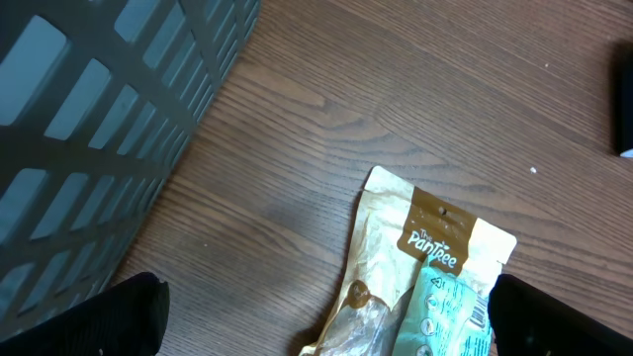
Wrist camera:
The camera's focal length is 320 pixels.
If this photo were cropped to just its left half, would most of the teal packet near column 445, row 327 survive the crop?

no

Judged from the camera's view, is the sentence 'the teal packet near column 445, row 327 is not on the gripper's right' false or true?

false

